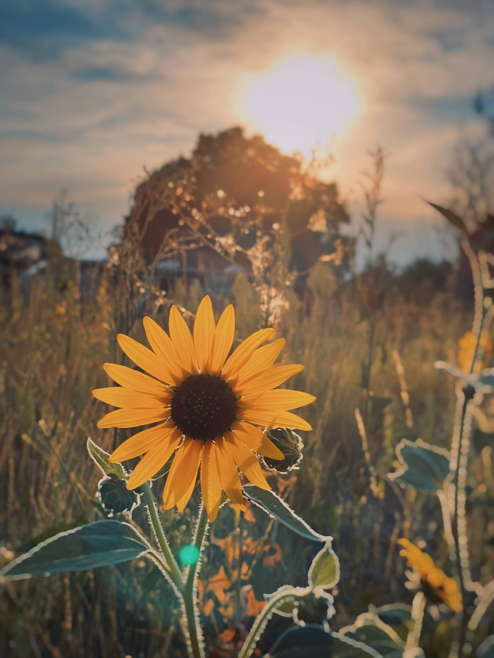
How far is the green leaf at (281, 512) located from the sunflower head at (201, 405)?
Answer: 0.051 m
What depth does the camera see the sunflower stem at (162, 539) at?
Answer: 0.257 m
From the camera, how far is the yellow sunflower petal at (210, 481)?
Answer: 0.253 m
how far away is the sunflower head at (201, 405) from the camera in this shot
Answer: 0.257 m
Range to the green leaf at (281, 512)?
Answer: 0.238 m
